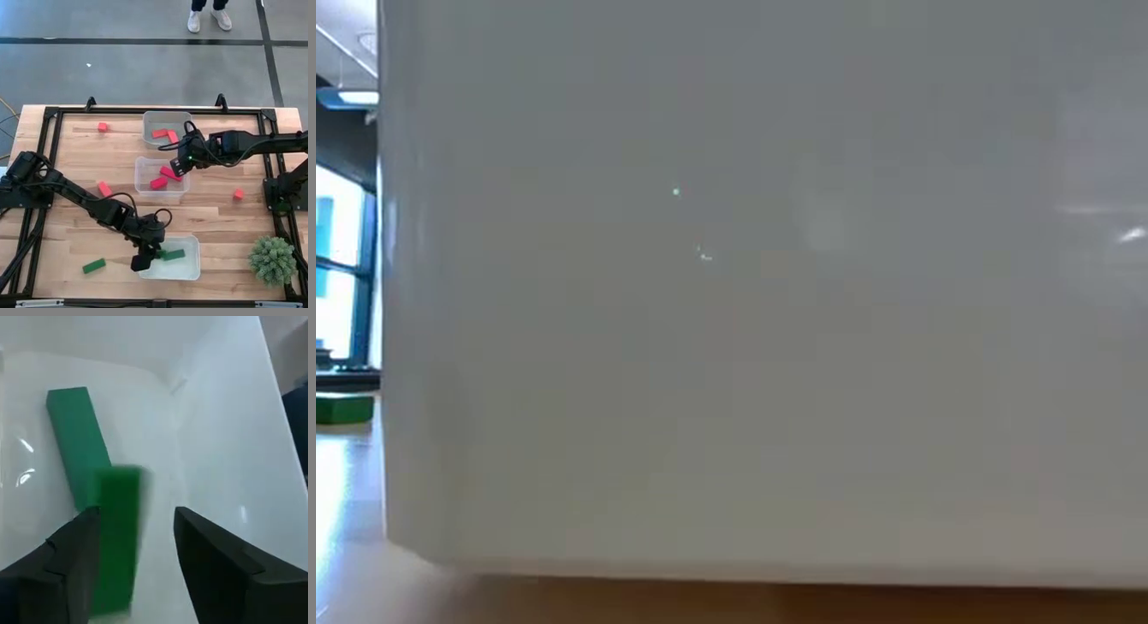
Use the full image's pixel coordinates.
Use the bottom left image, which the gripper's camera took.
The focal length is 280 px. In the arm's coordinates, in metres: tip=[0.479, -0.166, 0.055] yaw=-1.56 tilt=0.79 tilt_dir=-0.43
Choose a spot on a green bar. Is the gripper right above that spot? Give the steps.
Green bar: pixel (70, 435)
Spot straight below the gripper: (134, 524)
Gap right in the picture ≈ -0.020 m
Gap up in the picture ≈ 0.057 m
Picture right, in the arm's axes = (cos(yaw), sin(yaw)) = (cos(-1.56), sin(-1.56)) = (0.011, -1.000)
Picture up, in the arm's axes = (-sin(yaw), cos(yaw)) = (1.000, 0.011)
Move = gap right · picture right + gap up · picture up = -0.020 · (0.011, -1.000) + 0.057 · (1.000, 0.011) = (0.057, 0.021) m
Goal = tip + move = (0.479, -0.166) + (0.057, 0.021) = (0.536, -0.145) m
Distance to move = √(0.057² + 0.021²) = 0.061 m
Lined up (within 0.02 m)? 0.061 ≥ 0.02, so no
